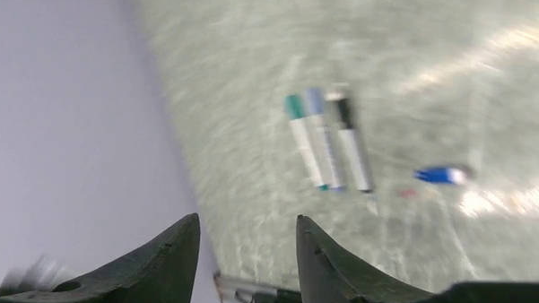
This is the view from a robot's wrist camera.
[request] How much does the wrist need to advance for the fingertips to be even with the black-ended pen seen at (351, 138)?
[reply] 0.190m along the approach axis.
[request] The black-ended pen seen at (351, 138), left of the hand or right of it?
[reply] For the black-ended pen seen at (351, 138), it's right.
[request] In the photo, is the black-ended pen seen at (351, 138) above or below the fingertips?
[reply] In the photo, the black-ended pen seen at (351, 138) is above the fingertips.
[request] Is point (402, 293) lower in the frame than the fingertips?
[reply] Yes.
